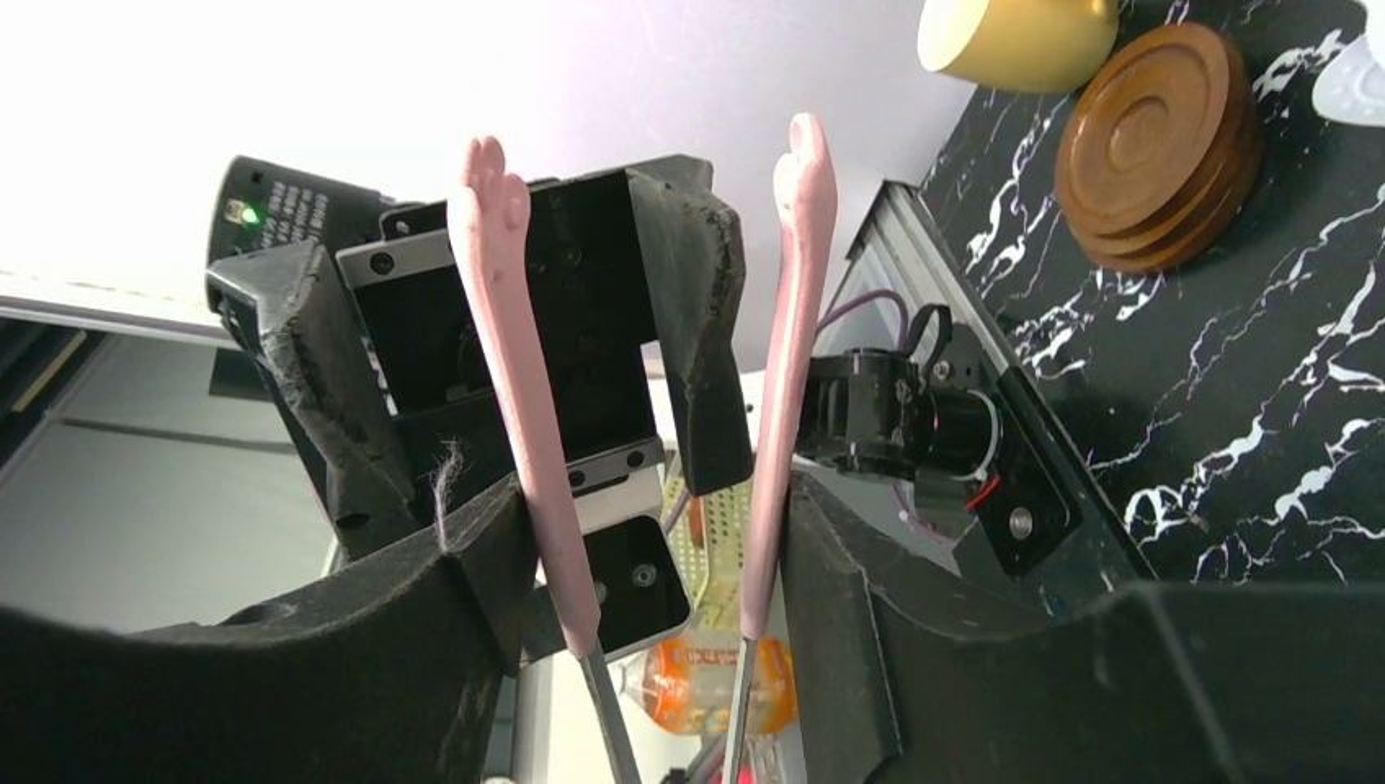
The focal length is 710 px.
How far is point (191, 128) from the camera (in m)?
0.603
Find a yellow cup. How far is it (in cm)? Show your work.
Pixel: (1011, 44)
Edge pixels: (918, 46), (1113, 46)
Apparent size = 1113 − 918 = 195 px
True size ≈ 11.9 cm
Depth = focal length × true size / apparent size = 710 × 11.9 / 195 = 43.3 cm
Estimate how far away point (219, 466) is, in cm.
292.4
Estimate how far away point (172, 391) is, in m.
3.038
